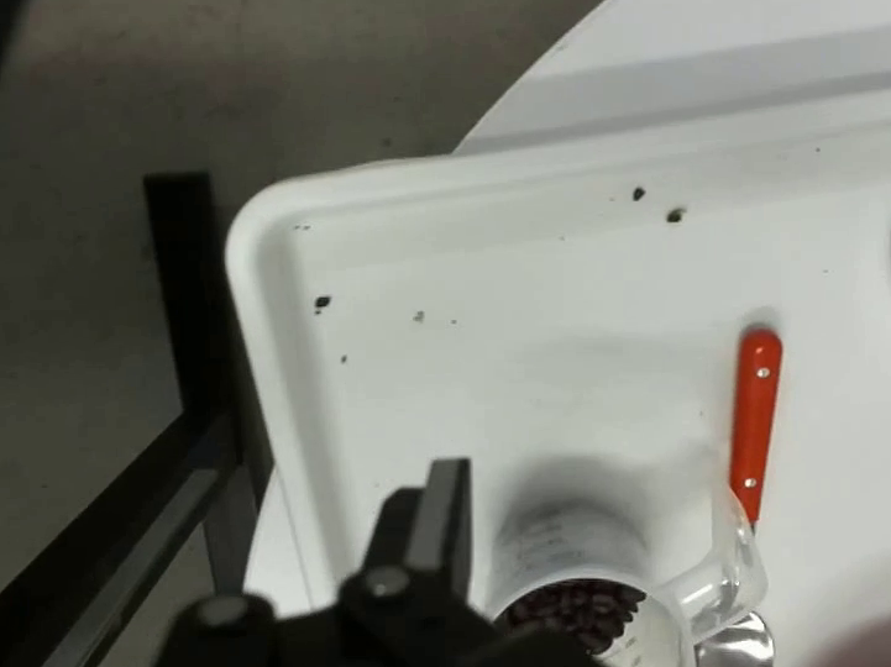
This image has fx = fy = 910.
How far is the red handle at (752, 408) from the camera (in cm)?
41.4
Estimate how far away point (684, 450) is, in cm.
40.9
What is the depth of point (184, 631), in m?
0.101
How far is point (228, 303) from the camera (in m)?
1.150
